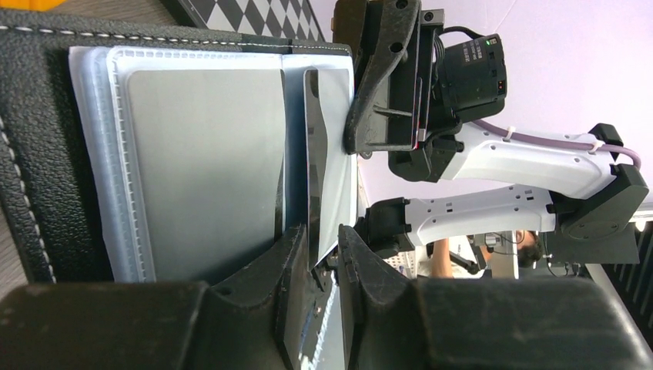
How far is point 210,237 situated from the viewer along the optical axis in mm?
97

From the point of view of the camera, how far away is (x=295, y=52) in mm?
135

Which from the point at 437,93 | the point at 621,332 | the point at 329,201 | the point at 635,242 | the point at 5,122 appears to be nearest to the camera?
the point at 621,332

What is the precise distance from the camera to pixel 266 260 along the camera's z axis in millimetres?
95

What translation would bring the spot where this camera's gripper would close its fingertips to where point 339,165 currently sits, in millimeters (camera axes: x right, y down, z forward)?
(10, -28, 16)

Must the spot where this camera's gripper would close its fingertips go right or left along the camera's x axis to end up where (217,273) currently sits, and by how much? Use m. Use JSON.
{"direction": "left", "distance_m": 0.029}

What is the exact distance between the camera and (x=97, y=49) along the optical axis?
70 millimetres

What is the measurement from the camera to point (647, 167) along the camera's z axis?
69.0 centimetres

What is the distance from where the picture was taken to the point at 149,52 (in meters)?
0.080

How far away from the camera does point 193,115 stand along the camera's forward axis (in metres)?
0.090

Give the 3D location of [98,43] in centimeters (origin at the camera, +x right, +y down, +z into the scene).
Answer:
(-5.1, -3.2, 7.3)

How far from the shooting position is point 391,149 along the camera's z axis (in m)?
0.208

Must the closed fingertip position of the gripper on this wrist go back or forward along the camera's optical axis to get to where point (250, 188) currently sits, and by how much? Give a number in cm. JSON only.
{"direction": "back", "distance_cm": 3.9}

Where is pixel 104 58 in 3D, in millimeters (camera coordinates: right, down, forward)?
(-47, -27, 70)

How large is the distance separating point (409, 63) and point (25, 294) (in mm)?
217

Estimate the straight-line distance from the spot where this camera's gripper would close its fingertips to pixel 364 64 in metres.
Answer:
0.106

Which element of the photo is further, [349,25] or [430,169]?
[430,169]

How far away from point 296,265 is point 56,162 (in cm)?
6.3

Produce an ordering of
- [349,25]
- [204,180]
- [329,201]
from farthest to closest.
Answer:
[349,25], [329,201], [204,180]

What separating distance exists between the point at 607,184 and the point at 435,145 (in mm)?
207

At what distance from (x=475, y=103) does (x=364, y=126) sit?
16.4 centimetres

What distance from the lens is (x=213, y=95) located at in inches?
3.78

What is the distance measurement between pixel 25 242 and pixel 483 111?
1.071 ft

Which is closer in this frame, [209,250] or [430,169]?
[209,250]

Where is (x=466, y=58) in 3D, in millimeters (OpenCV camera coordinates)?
(117, -107, 277)

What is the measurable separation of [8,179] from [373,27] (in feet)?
0.652

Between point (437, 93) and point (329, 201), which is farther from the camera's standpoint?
point (437, 93)
